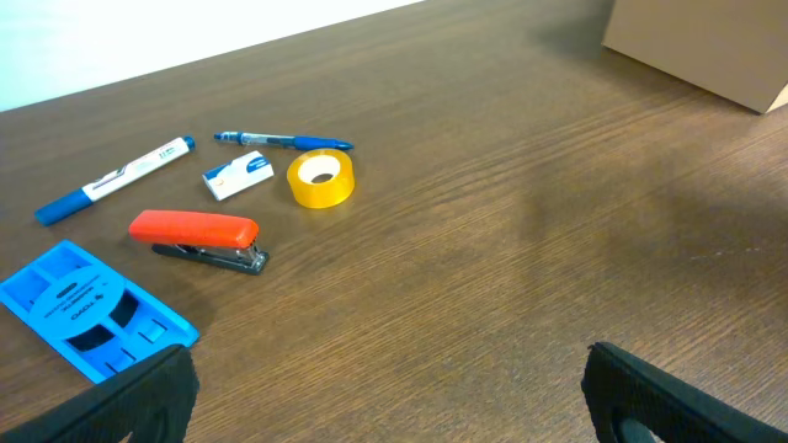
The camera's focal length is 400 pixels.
Q: lateral offset of the tape roll from the end effector's fingertips.
left: 5.9 centimeters
Moving forward 10 centimeters along where it's aimed, does the hand stay short of the tape roll? Return a boolean.
true
How far must the end effector move forward until its tips are level with the blue plastic case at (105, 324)?
approximately 11.2 centimeters
Work out how far left or right the blue plastic case is from the claw.
left: 17.0 centimeters
